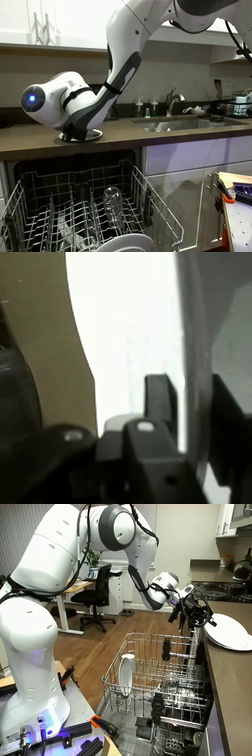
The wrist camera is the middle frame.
Q: Looking at this photo, would you say point (x=50, y=413) is nearer to the camera than point (x=168, y=496)? Answer yes or no.
A: No.
Q: In this picture, how far from the camera is point (x=15, y=481)? No need to be exact.
A: 10 cm.
Q: Distance of point (x=15, y=481) relative to point (x=50, y=413)? No need to be exact.
A: 48 cm.
Q: Hey, which is nearer the camera, point (x=226, y=407) or point (x=50, y=449)?
A: Point (x=50, y=449).
